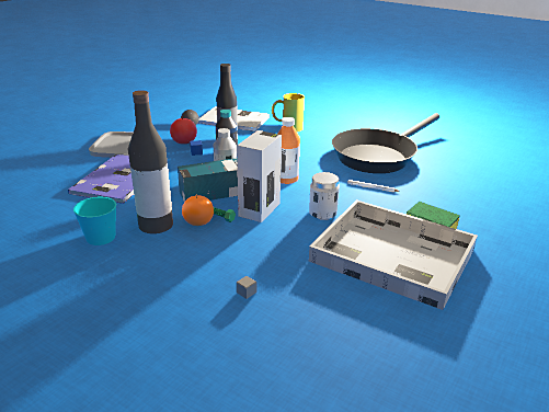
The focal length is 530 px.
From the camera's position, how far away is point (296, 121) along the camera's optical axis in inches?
64.98

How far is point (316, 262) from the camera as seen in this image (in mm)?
1056

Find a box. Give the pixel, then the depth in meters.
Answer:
(259, 175), 1.136 meters

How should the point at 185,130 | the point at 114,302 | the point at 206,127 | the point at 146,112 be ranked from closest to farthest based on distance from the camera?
the point at 114,302 < the point at 146,112 < the point at 185,130 < the point at 206,127

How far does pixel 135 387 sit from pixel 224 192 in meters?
0.592

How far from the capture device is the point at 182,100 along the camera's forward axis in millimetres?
1915

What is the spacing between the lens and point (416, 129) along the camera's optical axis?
1571 mm

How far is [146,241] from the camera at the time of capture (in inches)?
44.04

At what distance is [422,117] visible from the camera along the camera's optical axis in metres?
1.803

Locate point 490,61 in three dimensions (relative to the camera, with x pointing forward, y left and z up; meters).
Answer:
(2.470, -1.009, 0.674)

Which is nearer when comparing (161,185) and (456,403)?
(456,403)

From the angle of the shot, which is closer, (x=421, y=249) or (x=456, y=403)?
(x=456, y=403)

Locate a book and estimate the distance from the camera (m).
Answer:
[107, 181], 1.328 m

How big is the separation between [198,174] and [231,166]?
89mm

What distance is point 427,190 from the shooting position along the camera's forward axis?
1.344 metres

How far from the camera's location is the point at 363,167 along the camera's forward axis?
141.0 centimetres

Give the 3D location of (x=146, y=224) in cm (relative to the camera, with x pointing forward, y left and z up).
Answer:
(113.5, 27.7, -3.9)

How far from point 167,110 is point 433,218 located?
1045 millimetres

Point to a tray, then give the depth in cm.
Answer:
(396, 252), 109.3 cm

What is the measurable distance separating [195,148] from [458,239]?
2.494ft
